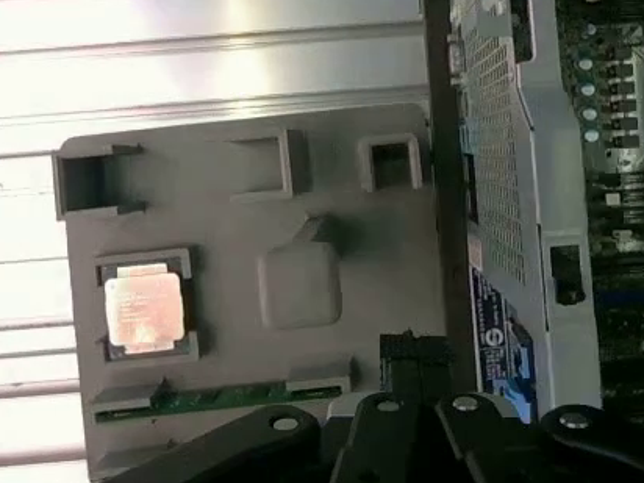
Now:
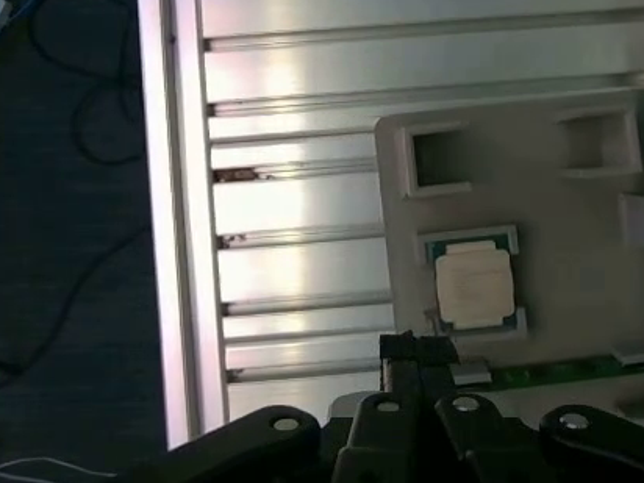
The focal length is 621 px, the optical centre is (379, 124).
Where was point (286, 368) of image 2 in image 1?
out of view
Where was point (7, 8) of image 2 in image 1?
out of view
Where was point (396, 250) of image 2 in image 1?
[76, 273]
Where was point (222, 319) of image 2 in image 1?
out of view
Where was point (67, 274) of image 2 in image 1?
out of view
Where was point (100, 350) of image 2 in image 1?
hidden
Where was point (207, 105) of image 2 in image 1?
out of view
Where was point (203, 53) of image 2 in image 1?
out of view
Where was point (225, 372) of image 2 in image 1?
out of view
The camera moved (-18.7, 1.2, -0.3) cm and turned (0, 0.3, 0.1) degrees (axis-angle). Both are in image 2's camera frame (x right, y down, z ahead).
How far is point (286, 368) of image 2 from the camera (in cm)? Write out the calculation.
In image 1: out of view, so can't triangulate
Depth ≈ 36.8 cm
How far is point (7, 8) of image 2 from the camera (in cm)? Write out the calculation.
In image 1: out of view, so can't triangulate
Depth ≈ 118.4 cm
